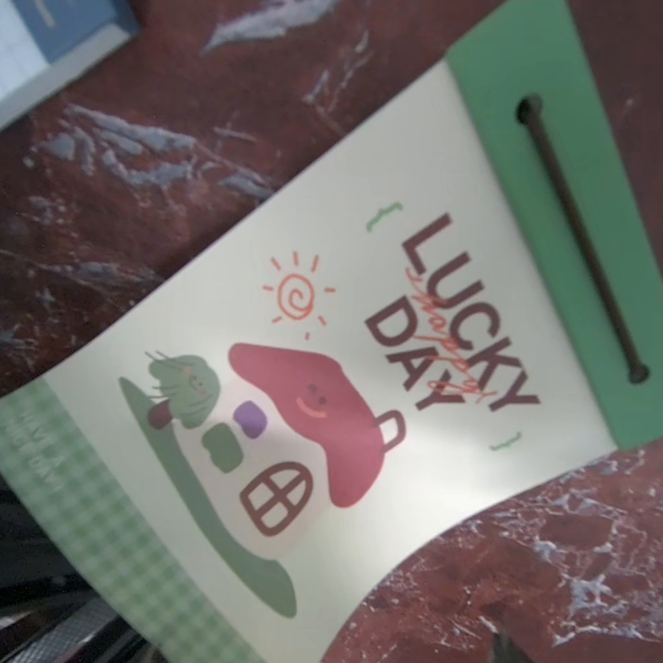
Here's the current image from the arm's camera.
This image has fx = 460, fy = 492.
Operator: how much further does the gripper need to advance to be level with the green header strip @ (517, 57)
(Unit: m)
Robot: 0.04 m
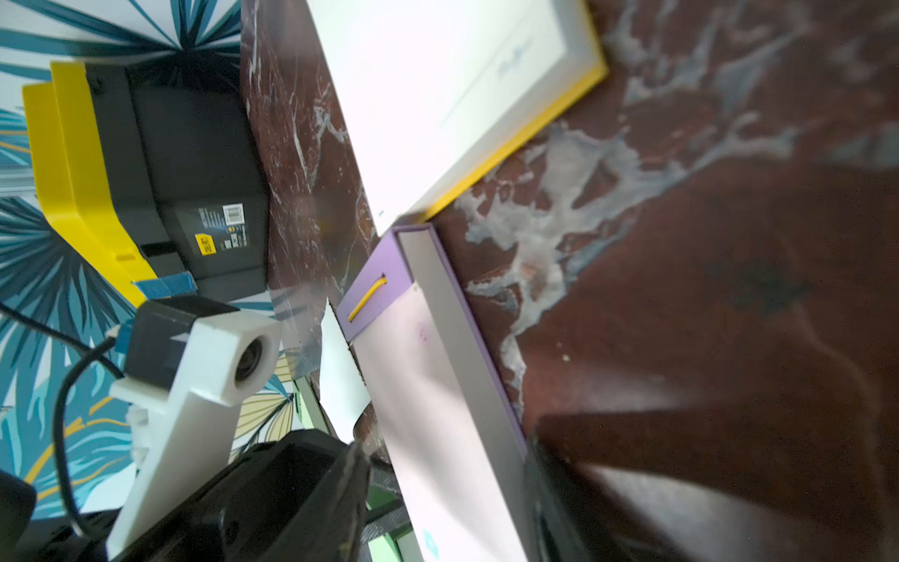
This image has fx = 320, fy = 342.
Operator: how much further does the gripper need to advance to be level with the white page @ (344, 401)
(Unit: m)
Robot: 0.13 m
